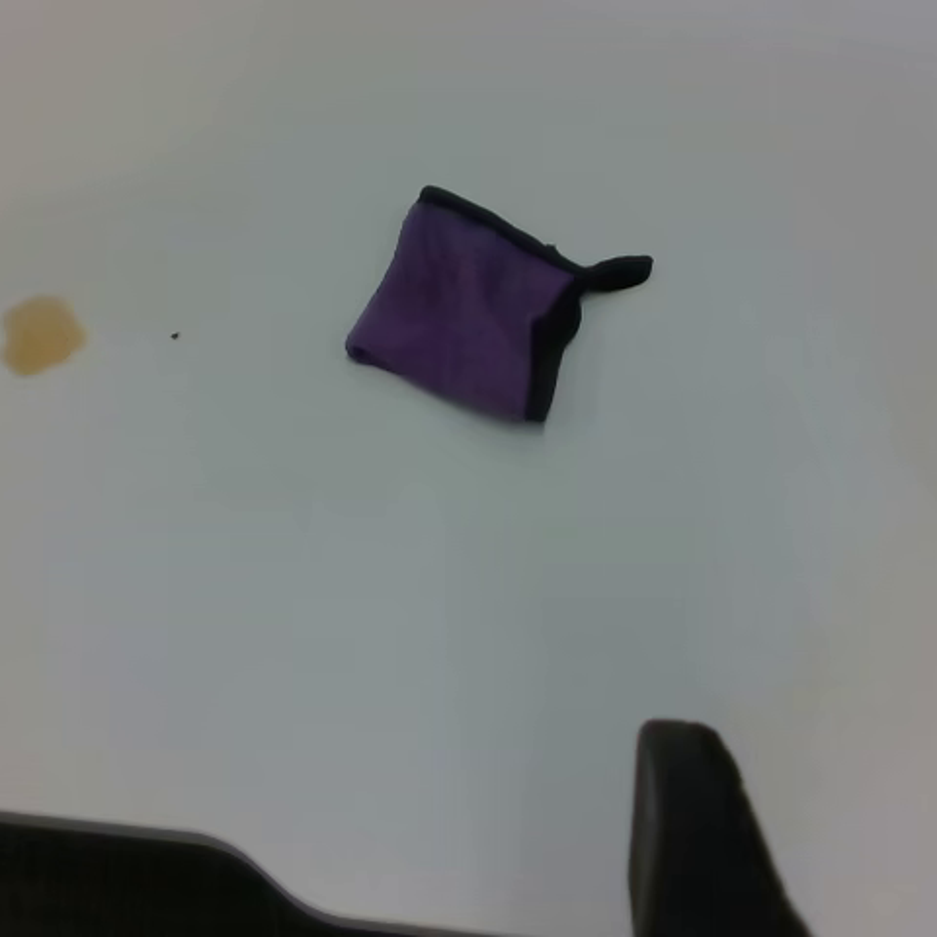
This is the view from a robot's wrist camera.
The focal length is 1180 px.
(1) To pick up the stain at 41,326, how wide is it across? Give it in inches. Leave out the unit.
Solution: 1.5
